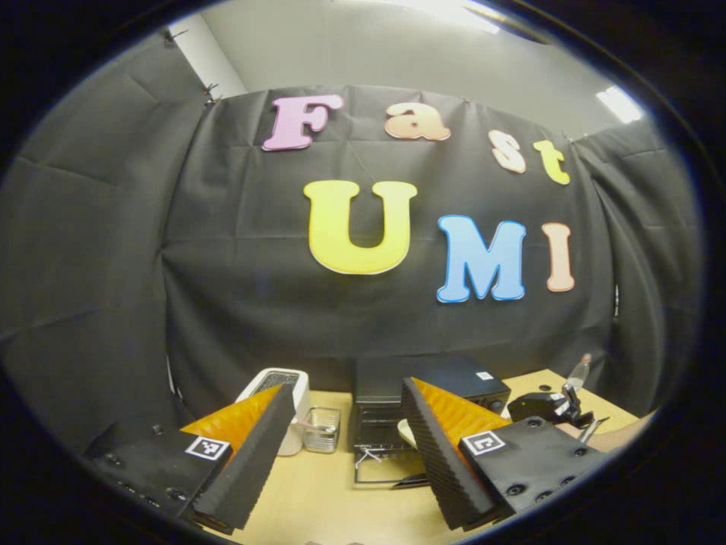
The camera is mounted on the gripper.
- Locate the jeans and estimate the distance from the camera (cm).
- I can't tell, because I don't see any jeans.
- How much distance separates the camera from the spot at (289, 202)?
- 71.1 cm from the camera.
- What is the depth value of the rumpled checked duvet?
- I don't see the rumpled checked duvet anywhere in the frame.
- Is an oven visible? (yes/no)
- Yes
- What's the distance from my viewpoint to the spot at (275, 275)?
- The camera is 69.4 cm from the spot at (275, 275).
- What's the as-the-crow-flies distance from the spot at (477, 300) to the white toaster near (300, 392)?
- About 62.7 cm, straight-line.
